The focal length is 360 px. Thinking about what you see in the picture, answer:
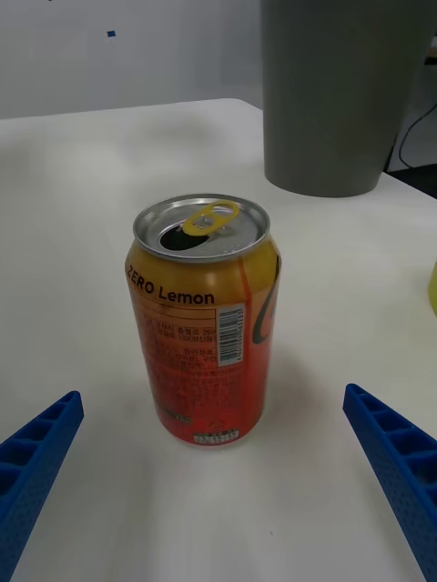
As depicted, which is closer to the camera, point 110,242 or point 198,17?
point 110,242

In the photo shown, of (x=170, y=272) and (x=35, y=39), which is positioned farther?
(x=35, y=39)

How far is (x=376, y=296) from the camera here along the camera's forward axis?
29.8cm

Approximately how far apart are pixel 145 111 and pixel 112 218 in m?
0.575

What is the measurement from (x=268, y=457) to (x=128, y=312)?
15.4 cm

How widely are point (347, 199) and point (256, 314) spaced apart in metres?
0.367

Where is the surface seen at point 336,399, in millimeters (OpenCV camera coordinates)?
(75, 65, 220)

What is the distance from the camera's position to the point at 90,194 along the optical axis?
470mm

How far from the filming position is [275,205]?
0.441 metres

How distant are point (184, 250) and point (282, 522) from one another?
136mm

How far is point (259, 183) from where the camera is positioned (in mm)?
498

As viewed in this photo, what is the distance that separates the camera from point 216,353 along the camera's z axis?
14.5 centimetres

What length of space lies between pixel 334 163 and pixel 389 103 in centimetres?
8.0

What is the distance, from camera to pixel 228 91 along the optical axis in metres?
1.766

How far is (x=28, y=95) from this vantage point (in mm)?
1489

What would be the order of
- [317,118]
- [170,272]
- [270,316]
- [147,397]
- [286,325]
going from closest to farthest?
[170,272] < [270,316] < [147,397] < [286,325] < [317,118]

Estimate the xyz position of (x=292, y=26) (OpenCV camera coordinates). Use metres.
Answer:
(0.079, -0.271, 0.358)

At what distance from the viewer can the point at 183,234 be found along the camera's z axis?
139 millimetres

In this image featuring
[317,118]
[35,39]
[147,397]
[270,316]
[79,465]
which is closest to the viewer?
[270,316]

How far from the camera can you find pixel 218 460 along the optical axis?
0.625ft

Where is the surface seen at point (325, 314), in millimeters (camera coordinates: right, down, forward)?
(87, 16, 282)

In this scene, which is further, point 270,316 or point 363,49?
point 363,49

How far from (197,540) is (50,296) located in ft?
0.717
